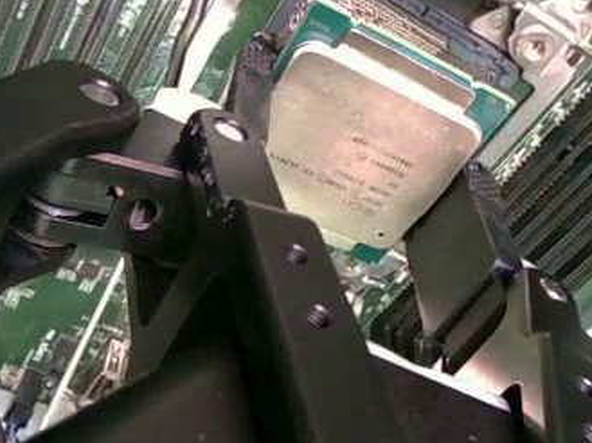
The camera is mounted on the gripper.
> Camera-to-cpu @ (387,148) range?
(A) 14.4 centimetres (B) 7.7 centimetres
A
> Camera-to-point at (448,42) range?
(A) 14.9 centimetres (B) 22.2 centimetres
A
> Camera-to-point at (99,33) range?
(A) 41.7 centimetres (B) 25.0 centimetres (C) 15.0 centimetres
C
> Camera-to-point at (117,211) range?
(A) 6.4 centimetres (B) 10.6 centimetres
B
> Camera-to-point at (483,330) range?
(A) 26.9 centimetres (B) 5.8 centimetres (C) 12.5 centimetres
C
